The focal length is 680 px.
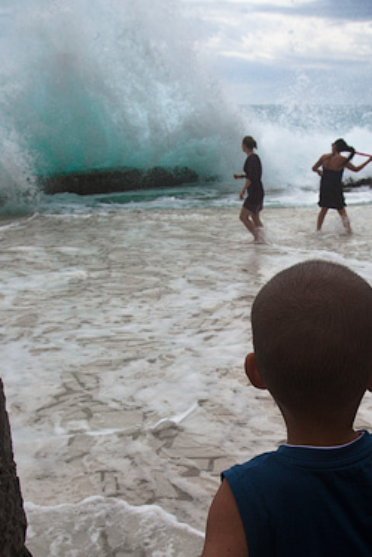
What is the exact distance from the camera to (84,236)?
1160cm

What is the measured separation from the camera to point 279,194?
17.5 meters

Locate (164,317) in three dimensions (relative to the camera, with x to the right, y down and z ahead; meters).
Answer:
(-0.19, 0.39, 6.52)

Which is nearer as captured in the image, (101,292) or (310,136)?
(101,292)

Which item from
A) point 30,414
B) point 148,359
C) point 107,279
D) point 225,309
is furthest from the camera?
point 107,279

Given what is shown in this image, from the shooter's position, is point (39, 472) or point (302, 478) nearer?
point (302, 478)

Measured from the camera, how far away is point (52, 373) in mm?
5138

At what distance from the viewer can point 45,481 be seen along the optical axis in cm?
361

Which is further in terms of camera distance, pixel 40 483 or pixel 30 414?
pixel 30 414

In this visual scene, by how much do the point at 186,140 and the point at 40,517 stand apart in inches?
723

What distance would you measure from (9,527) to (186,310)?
16.7 ft

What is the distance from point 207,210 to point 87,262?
5.47m

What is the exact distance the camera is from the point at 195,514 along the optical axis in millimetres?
3224

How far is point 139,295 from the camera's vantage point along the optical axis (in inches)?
293

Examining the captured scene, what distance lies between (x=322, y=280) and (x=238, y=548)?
43 cm

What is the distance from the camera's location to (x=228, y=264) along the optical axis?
8922 millimetres

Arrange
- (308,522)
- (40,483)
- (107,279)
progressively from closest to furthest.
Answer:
(308,522)
(40,483)
(107,279)

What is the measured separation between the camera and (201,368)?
201 inches

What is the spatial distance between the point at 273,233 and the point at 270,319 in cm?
1054

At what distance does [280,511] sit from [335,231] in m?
10.6

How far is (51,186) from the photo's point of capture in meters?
18.4

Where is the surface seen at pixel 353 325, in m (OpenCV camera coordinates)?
(0.25, 0.07, 0.97)

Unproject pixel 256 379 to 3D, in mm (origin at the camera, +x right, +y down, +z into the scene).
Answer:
(119, 169, 1119)
